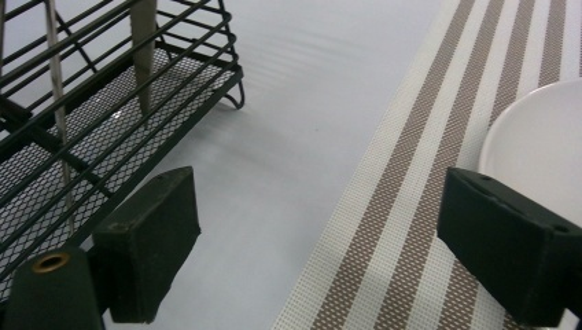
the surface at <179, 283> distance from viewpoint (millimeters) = 142
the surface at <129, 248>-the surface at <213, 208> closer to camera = surface at <129, 248>
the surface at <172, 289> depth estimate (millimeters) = 140
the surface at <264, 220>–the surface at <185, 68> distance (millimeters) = 143
